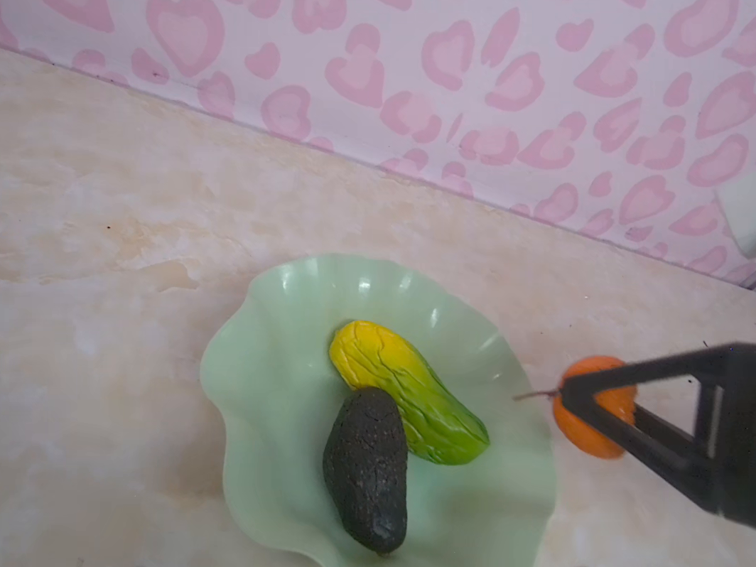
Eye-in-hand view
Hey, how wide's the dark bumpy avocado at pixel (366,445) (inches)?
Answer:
1.9 in
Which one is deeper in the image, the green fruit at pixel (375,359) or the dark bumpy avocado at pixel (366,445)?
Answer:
the green fruit
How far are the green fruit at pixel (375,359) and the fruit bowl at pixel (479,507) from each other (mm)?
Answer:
110 mm
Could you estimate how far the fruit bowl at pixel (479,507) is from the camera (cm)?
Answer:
29.9 cm
